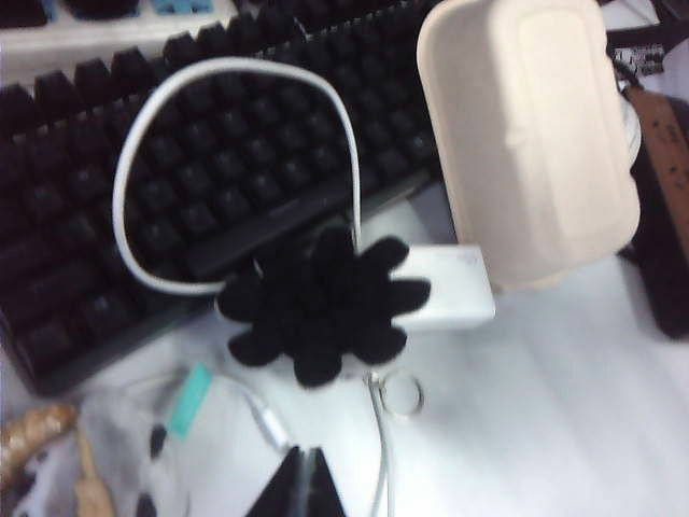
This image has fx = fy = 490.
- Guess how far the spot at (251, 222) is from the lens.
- 242 mm
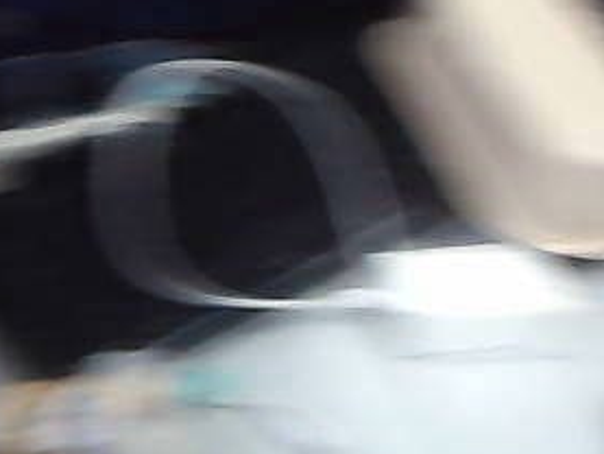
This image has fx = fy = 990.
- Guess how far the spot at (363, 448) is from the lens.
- 403 mm
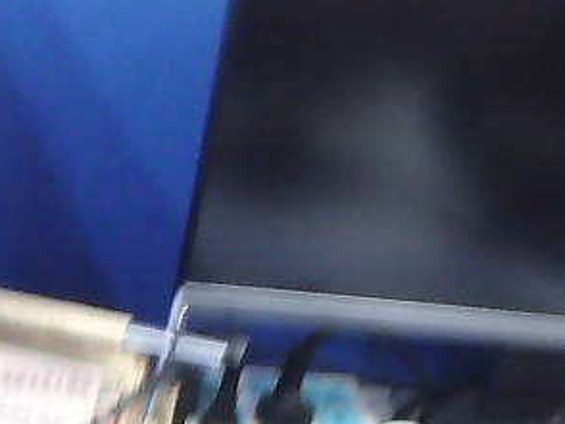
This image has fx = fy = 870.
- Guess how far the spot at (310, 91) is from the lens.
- 449 mm
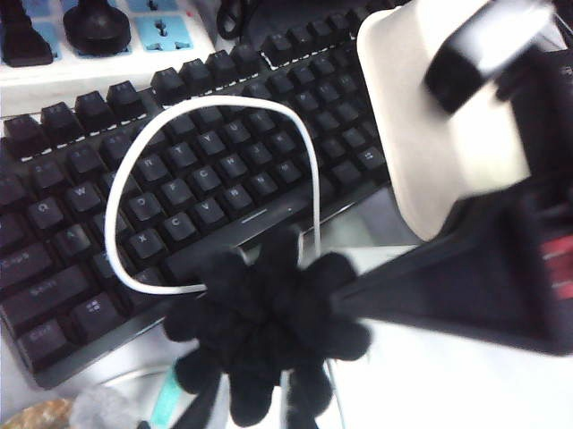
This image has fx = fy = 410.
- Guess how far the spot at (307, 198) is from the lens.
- 251 mm
